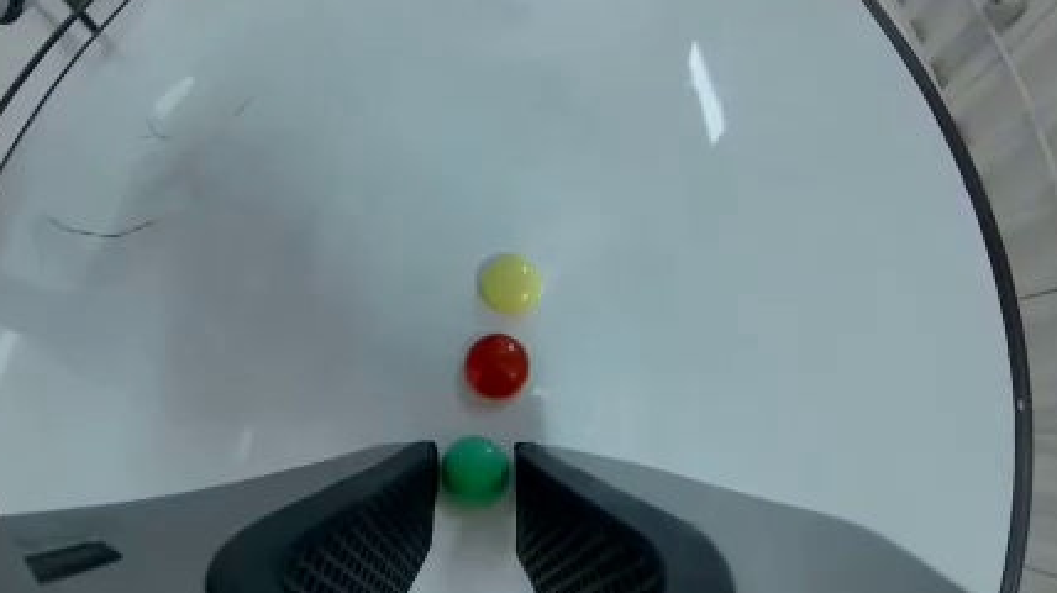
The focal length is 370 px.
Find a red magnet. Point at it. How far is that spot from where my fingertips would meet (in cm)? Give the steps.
Where the fingertips would meet: pixel (460, 428), depth ≈ 10.7 cm
Red magnet: pixel (497, 366), depth ≈ 12.1 cm
Ahead = object depth - fingertip depth = 12.1 - 10.7 = 1.4 cm
Right of the fingertips ≈ 1.2 cm
Down from the fingertips ≈ -1.5 cm
Distance = √(ahead² + right² + down²) = √(1.4² + 1.2² + (-1.5)²) = 2.4 cm
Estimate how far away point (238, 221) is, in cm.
17.0
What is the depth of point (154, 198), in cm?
18.8
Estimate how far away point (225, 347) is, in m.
0.143
